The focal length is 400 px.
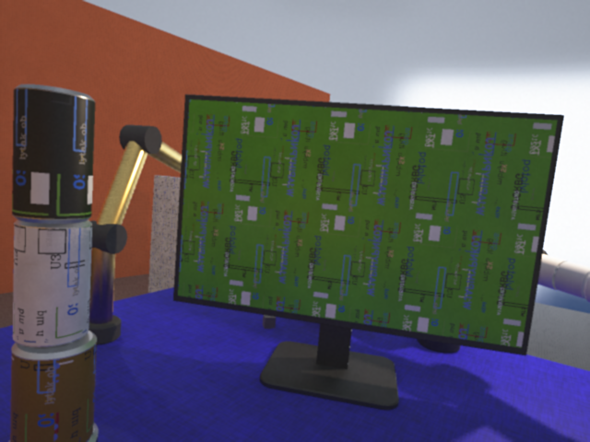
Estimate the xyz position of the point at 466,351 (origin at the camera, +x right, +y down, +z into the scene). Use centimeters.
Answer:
(36.1, 27.4, 83.4)

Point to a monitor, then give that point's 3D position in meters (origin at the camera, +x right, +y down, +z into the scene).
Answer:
(364, 228), at (0.113, 0.013, 0.646)

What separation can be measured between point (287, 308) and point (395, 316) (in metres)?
0.18

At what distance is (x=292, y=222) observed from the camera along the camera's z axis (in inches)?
26.30

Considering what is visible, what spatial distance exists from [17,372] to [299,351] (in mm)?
464

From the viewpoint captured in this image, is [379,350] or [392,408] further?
[379,350]

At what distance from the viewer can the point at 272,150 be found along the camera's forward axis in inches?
26.12

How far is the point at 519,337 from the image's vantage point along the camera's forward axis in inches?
24.24

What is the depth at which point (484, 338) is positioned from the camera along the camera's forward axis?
62.6cm

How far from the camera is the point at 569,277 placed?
62.1 cm

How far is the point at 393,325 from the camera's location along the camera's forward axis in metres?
0.65

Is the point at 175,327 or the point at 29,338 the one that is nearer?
the point at 29,338

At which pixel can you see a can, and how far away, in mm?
(53,155), 353 mm

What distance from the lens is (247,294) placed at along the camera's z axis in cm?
69.5

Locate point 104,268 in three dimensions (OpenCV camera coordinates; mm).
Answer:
(-340, 85, 709)

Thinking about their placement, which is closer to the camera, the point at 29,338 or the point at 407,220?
the point at 29,338

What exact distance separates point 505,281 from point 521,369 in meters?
0.27

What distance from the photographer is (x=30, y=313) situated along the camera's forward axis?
0.37 m

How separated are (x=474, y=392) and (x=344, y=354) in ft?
0.73
